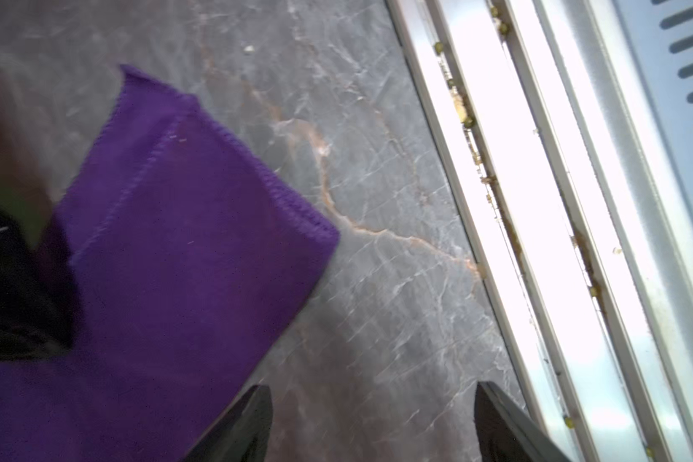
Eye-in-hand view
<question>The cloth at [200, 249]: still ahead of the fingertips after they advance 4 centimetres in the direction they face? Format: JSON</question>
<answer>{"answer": true}</answer>
